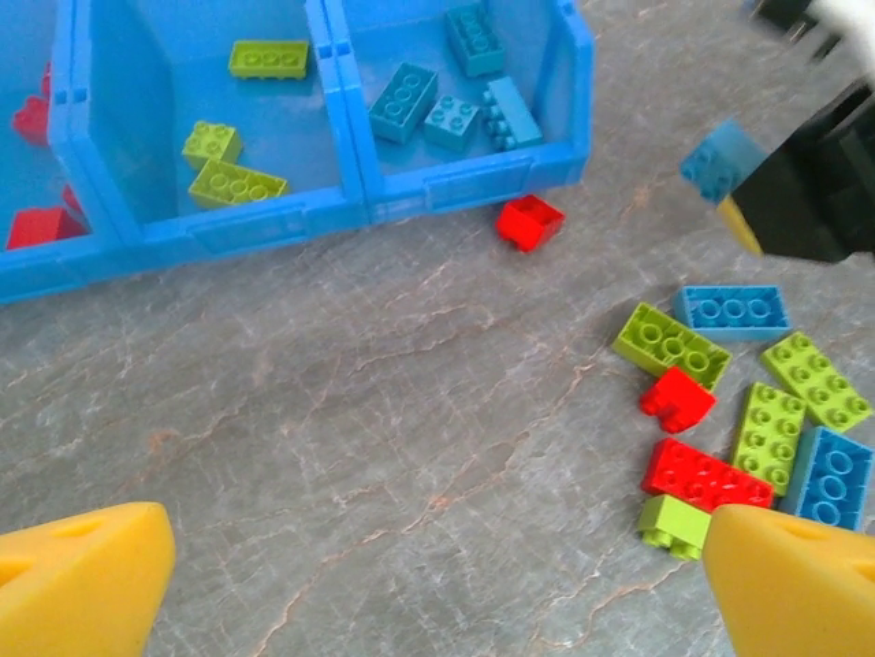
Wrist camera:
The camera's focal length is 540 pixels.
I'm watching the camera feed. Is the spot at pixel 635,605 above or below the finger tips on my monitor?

below

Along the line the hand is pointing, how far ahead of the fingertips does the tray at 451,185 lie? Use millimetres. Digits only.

292

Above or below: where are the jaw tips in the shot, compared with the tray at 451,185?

below

